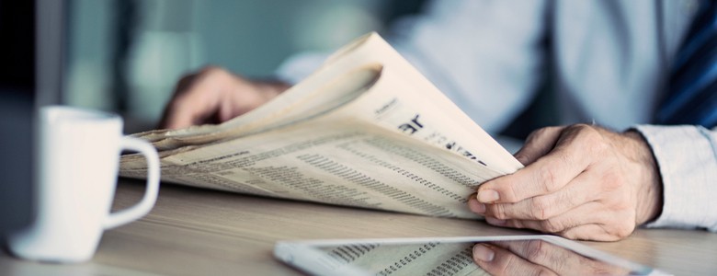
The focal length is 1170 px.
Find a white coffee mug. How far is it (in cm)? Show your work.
Pixel: (80, 185)
Edges: (52, 260), (106, 113)
Apparent span = sqrt((106 - 52)^2 + (260 - 113)^2) = 157 px
Physical span ≈ 10.3 cm
Distance from the camera = focal length * physical span / apparent span = 1170 * 10.3 / 157 = 76.8 cm
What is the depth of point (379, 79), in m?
0.810
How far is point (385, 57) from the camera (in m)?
0.820
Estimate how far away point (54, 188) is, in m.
0.764
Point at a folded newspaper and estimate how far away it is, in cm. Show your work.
Pixel: (343, 141)
Edges: (122, 157), (517, 160)
Apparent span = sqrt((517 - 122)^2 + (160 - 157)^2) = 395 px
Physical span ≈ 30.1 cm
Distance from the camera = focal length * physical span / apparent span = 1170 * 30.1 / 395 = 89.2 cm
